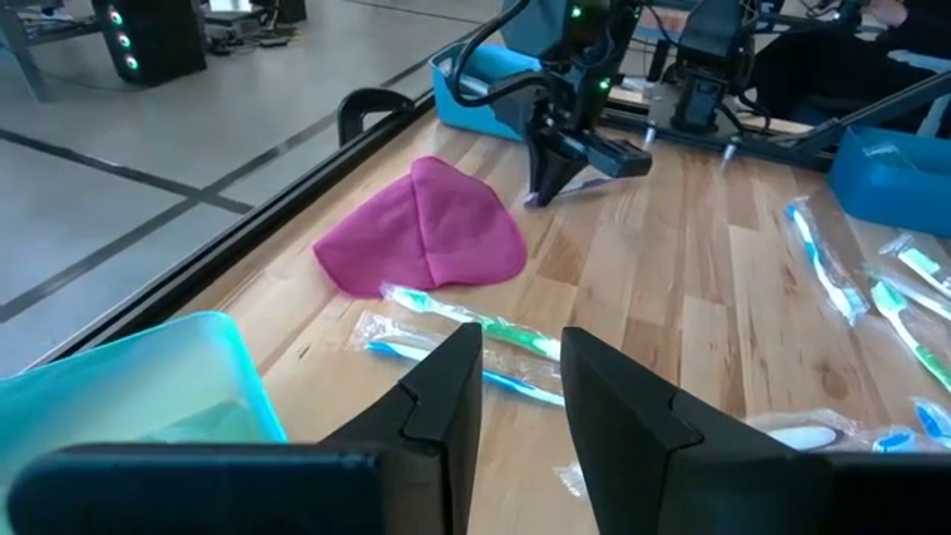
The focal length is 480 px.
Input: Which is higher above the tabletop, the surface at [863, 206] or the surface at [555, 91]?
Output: surface at [555, 91]
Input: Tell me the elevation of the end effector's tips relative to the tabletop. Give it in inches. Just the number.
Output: 7.2
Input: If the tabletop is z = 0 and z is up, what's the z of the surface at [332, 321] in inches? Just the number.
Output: 0.0
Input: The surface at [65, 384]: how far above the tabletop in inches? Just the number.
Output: 2.1
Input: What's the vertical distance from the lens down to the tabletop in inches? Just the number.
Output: 10.4
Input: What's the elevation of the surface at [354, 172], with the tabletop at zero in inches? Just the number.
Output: 0.0
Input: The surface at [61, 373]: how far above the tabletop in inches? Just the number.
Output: 2.4
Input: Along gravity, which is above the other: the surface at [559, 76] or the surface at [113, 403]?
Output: surface at [559, 76]
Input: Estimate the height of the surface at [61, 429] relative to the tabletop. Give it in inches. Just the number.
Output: 1.0
